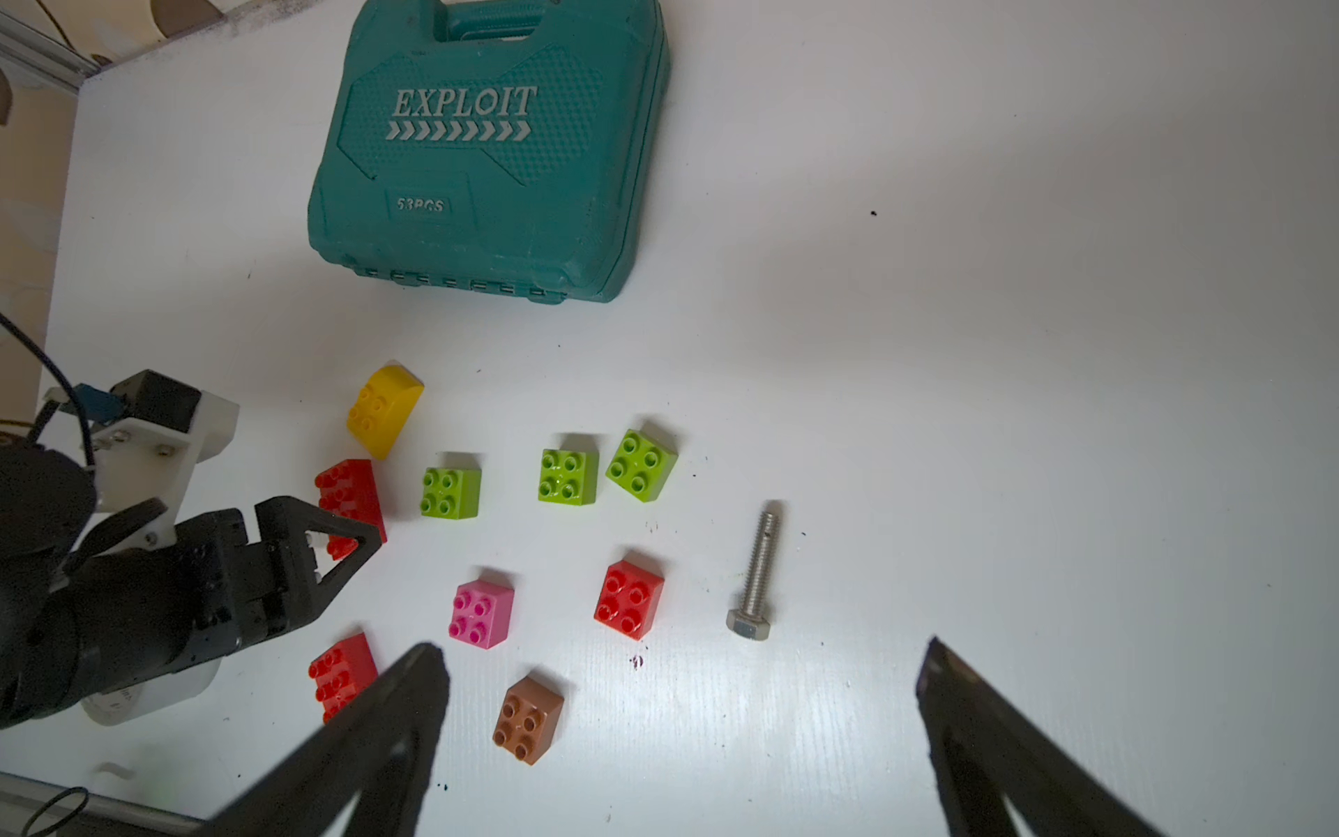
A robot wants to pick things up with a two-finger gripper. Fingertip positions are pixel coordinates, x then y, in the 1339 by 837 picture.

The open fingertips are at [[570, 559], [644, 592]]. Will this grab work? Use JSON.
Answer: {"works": false, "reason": "finger_hits_object"}

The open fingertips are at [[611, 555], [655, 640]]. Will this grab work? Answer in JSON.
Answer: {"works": true}

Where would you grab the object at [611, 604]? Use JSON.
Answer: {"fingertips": [[595, 580], [672, 615]]}

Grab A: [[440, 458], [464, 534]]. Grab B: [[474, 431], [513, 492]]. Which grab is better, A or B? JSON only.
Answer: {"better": "A", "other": "misses"}

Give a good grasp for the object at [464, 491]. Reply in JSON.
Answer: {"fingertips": [[446, 450], [467, 536]]}

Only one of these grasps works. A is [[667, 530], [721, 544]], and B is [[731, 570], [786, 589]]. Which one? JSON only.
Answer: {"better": "B", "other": "misses"}

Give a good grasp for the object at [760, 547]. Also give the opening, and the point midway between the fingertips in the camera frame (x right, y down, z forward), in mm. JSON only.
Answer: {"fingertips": [[732, 559], [789, 581]], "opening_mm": 34, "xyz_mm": [47, 87, 274]}

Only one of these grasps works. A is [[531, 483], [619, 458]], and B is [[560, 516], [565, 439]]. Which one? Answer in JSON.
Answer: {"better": "B", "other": "blocked"}

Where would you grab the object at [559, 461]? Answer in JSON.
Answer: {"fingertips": [[569, 521], [573, 435]]}

